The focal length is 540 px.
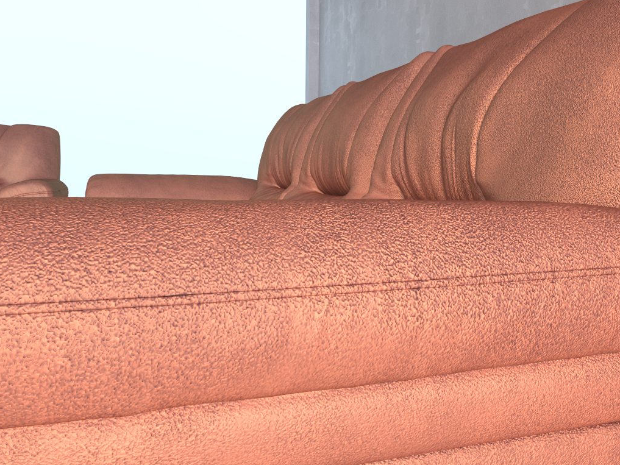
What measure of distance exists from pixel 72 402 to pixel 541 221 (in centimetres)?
38

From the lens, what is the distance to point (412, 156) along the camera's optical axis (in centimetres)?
107

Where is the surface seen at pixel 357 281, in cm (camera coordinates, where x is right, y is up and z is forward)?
(3, -3, 38)

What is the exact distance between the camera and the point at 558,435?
510 millimetres

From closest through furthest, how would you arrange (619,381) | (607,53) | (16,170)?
(619,381)
(607,53)
(16,170)

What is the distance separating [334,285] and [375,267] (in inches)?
1.3

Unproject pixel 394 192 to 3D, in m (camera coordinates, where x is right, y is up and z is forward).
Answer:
(0.18, 0.09, 1.17)

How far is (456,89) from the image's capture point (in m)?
0.98

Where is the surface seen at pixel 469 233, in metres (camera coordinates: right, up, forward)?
(0.13, 0.00, 0.42)

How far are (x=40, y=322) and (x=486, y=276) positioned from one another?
0.31m

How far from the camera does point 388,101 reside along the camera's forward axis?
1288mm

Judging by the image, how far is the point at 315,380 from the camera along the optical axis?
0.39 meters

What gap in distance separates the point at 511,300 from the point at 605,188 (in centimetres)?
31

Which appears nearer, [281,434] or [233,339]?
[233,339]

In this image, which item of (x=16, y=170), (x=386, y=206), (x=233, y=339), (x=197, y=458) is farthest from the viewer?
(x=16, y=170)

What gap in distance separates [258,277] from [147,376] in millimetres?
93

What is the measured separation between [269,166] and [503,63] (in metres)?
1.39

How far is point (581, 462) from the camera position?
1.70 feet

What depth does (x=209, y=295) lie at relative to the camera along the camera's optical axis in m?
0.34

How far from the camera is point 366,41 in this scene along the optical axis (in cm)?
376

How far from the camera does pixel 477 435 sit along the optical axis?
46 centimetres

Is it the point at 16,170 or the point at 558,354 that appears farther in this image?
the point at 16,170

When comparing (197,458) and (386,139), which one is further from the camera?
(386,139)
